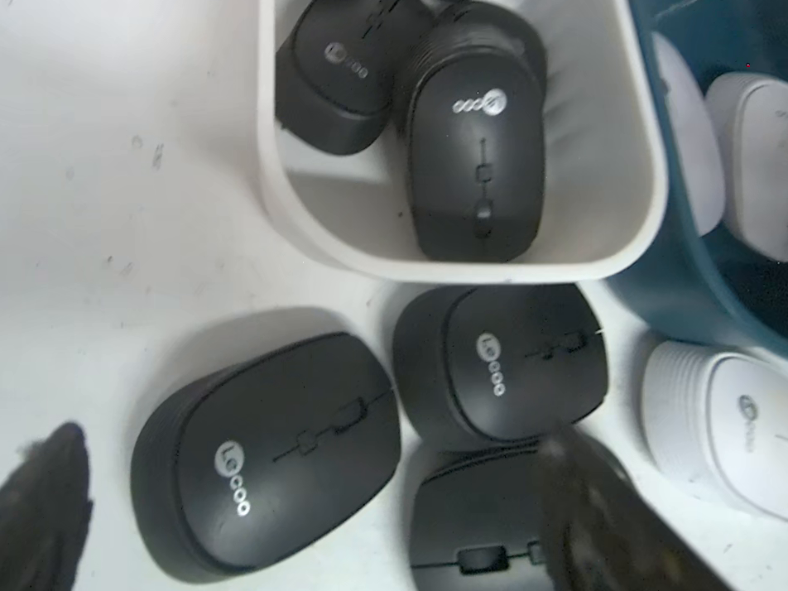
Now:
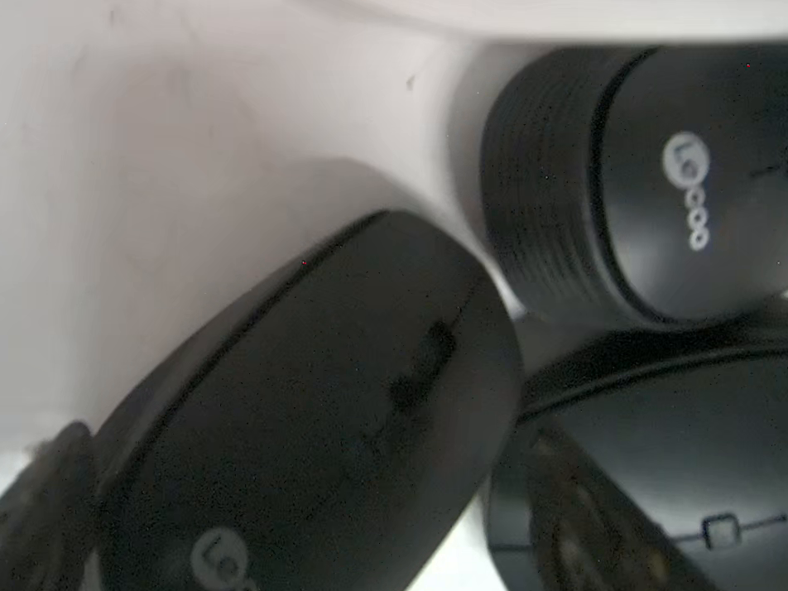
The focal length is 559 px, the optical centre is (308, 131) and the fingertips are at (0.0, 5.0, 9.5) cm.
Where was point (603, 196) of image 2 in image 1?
[449, 365]
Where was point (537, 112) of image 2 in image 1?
[419, 319]
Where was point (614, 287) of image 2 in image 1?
[460, 417]
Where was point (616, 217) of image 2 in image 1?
[457, 377]
